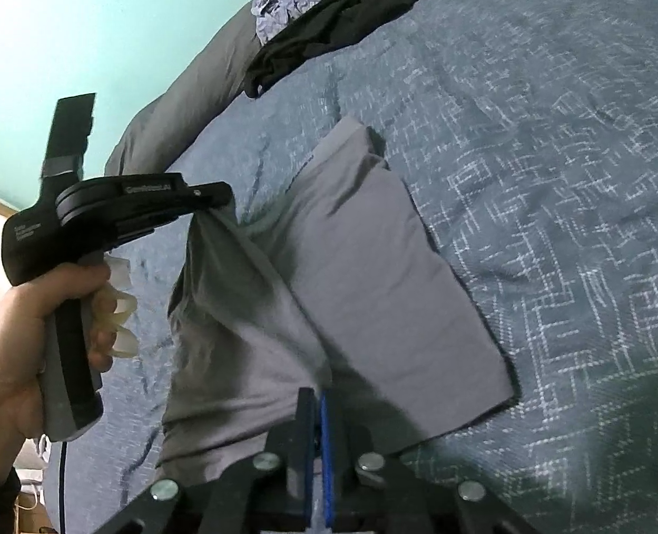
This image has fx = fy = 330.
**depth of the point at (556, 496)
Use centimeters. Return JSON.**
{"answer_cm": 6.5}

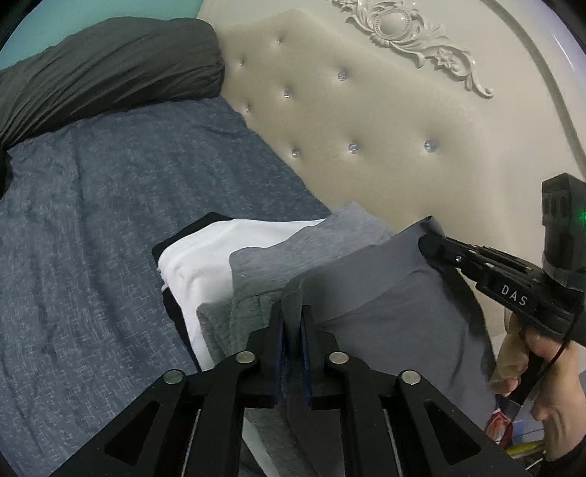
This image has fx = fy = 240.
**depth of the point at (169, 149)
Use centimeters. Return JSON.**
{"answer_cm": 40.8}

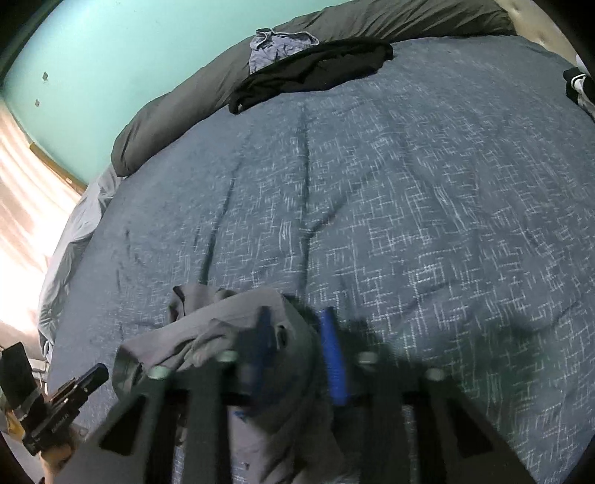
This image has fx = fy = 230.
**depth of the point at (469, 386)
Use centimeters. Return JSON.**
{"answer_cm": 8.6}

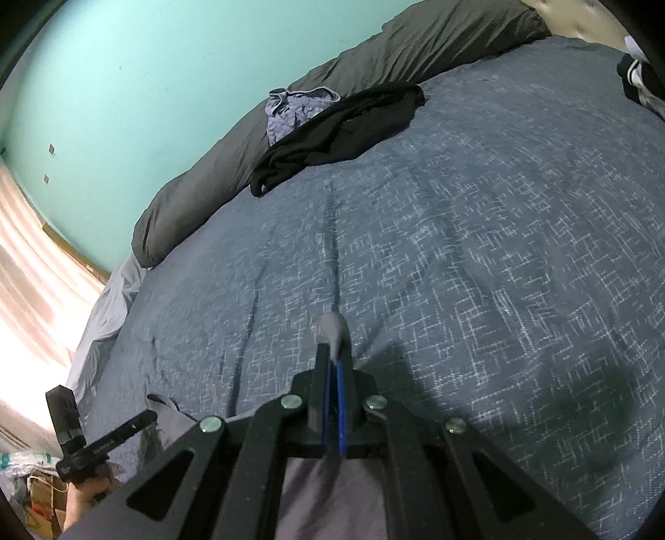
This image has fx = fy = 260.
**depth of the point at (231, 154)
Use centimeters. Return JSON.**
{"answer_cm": 68.3}

